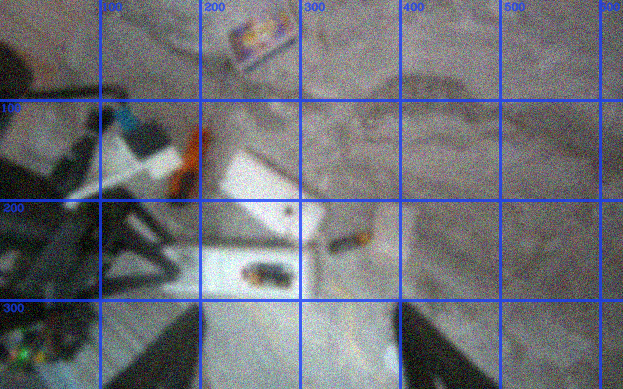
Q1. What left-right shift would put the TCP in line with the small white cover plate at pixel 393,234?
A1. Right by 9.7 cm

